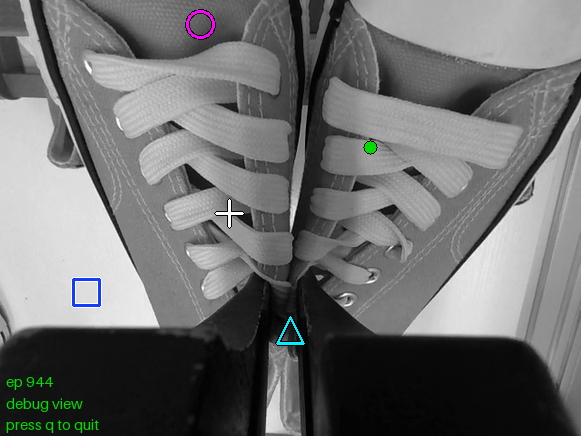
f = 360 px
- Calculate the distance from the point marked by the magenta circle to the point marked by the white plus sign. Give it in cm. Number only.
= 5.7
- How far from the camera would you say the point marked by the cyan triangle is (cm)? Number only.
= 12.8
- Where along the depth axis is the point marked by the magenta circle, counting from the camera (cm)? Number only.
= 10.0
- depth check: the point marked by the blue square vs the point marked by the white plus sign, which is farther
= point marked by the blue square
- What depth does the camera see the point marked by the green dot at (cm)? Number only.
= 10.9
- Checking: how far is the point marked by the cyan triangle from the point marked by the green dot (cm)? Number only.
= 6.9
